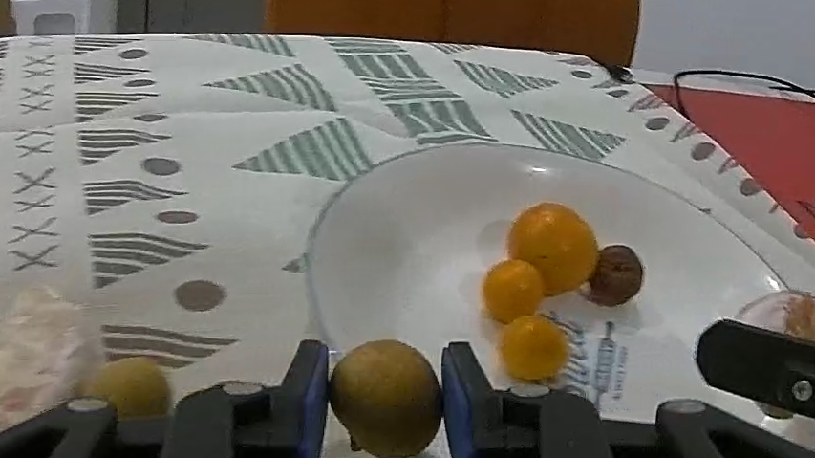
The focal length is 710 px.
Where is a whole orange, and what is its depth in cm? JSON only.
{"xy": [546, 235], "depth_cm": 28.6}
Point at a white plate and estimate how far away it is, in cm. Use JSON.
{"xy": [403, 248], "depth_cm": 28.6}
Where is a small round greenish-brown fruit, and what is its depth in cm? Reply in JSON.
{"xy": [387, 399], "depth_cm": 13.1}
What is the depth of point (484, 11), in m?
0.826
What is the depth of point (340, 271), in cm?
24.9
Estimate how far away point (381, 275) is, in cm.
26.9
